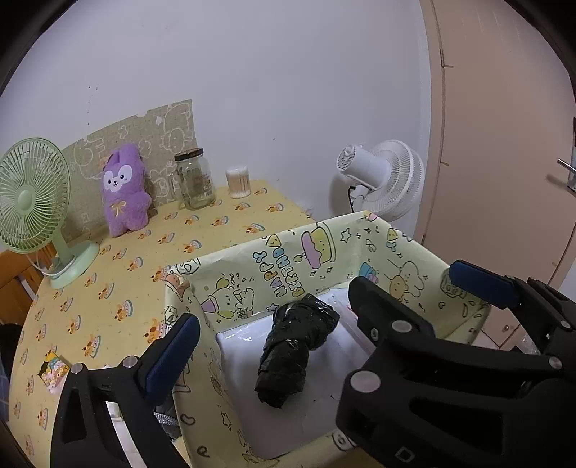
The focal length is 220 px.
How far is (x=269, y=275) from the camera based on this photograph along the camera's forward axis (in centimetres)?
19.1

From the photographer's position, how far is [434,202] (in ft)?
3.213

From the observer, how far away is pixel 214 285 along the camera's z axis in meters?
0.174

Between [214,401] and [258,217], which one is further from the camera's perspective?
[258,217]

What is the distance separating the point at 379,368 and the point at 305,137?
0.724 meters

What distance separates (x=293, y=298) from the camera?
21.7 centimetres

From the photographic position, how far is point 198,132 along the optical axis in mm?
508

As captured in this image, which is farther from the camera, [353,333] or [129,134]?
[129,134]

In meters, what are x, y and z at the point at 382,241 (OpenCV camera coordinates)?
(0.087, -0.010, 0.197)

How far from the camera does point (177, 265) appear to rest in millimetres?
155

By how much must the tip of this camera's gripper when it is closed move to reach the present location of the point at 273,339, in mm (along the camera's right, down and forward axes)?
(-13, 35, 37)

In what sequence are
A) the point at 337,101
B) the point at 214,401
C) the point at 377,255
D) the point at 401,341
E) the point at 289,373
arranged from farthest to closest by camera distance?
the point at 337,101
the point at 377,255
the point at 289,373
the point at 214,401
the point at 401,341

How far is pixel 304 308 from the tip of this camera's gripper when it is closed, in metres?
0.068

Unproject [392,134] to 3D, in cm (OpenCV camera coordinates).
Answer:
(43.6, -50.4, 78.3)

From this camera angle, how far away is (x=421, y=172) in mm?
554

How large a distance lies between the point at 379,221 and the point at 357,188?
1.665ft

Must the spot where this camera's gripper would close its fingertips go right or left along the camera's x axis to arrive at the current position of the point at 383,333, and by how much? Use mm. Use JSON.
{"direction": "right", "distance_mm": 32}

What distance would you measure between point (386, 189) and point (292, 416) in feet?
2.138

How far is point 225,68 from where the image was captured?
432 millimetres

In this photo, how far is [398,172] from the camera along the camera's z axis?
590mm

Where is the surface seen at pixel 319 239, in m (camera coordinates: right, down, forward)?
(0.026, -0.011, 0.199)

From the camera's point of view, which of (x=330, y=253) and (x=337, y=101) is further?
(x=337, y=101)

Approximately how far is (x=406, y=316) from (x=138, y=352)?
0.270m

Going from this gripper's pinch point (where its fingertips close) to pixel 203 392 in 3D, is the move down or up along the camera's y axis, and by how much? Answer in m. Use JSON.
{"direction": "down", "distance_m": 0.047}

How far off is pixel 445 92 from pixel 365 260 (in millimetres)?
1081

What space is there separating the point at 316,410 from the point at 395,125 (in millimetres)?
1011

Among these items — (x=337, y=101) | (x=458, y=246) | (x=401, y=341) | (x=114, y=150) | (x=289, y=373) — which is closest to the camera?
(x=401, y=341)
